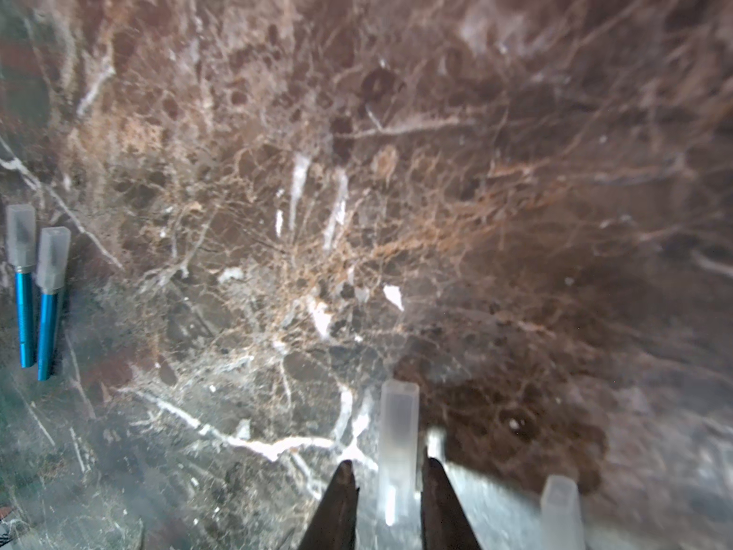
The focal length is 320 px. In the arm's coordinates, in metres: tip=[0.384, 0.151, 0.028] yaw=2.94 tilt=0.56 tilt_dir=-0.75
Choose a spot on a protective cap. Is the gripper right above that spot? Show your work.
Protective cap: pixel (56, 235)
Spot straight below the gripper: (400, 454)
Offset right in the image ≈ -0.222 m
Offset up in the image ≈ 0.062 m
Image right, in the arm's axes = (cos(yaw), sin(yaw)) = (cos(2.94), sin(2.94)) = (-0.980, 0.200)
Image up, in the arm's axes = (-sin(yaw), cos(yaw)) = (-0.200, -0.980)
Move = offset right · image right + offset up · image up = -0.222 · (-0.980, 0.200) + 0.062 · (-0.200, -0.980) = (0.205, -0.105) m
New position = tip + move = (0.384, 0.151) + (0.205, -0.105) = (0.589, 0.046) m
Length of the move = √(0.205² + (-0.105)²) = 0.230 m
Lined up (within 0.02 m)? 0.230 ≥ 0.02, so no
